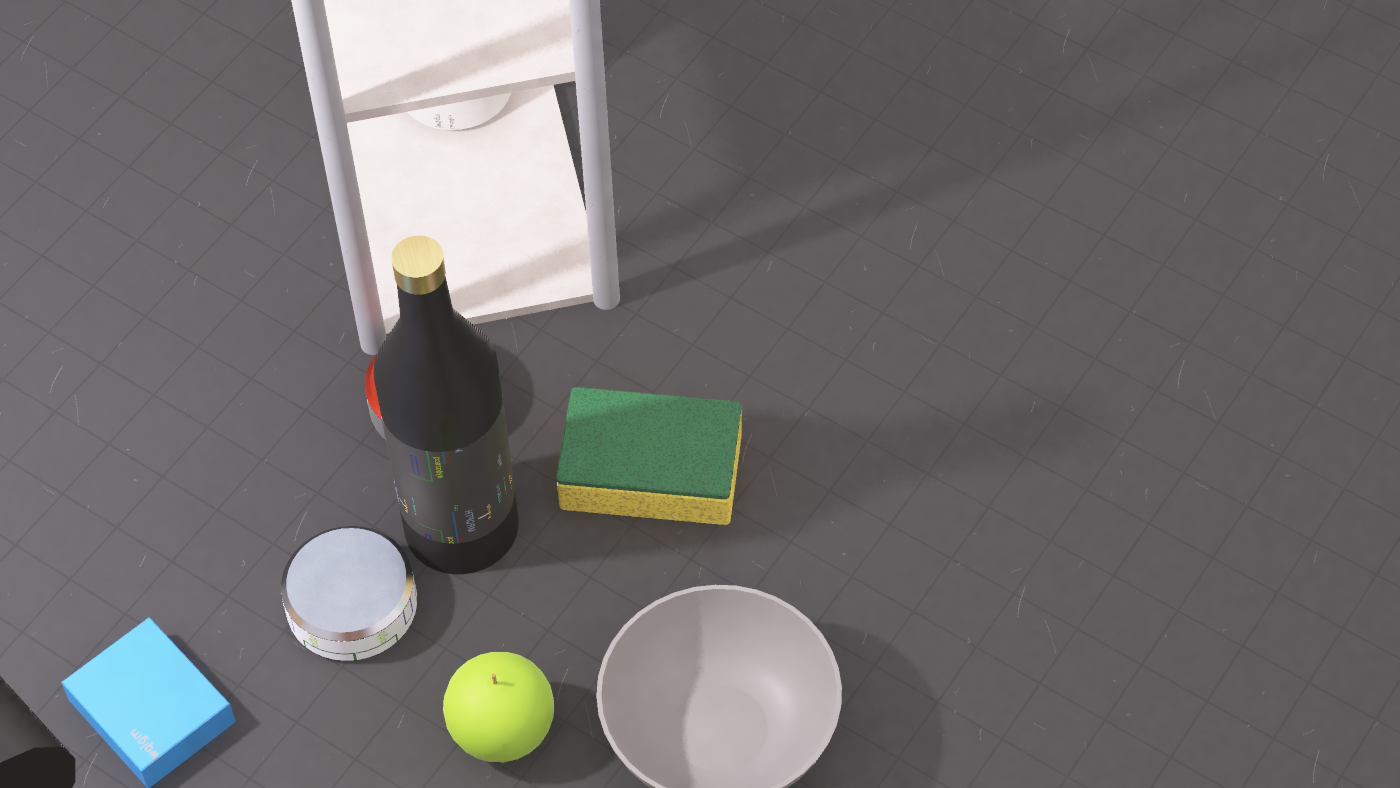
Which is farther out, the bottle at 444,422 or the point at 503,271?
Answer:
The point at 503,271
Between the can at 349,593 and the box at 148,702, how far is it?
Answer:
0.5 feet
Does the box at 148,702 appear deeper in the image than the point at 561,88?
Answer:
Nope
